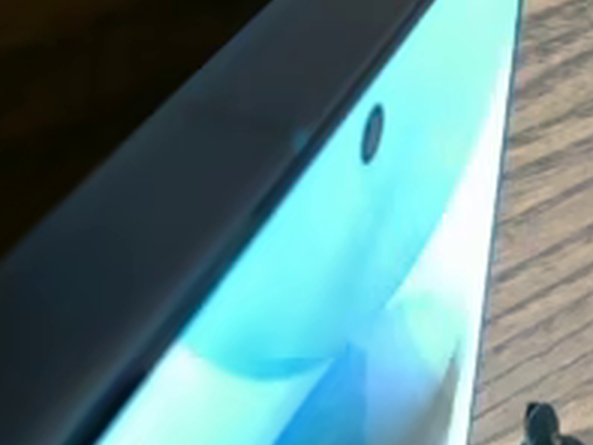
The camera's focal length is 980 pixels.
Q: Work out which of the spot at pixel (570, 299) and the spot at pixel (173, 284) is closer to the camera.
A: spot at pixel (173, 284)
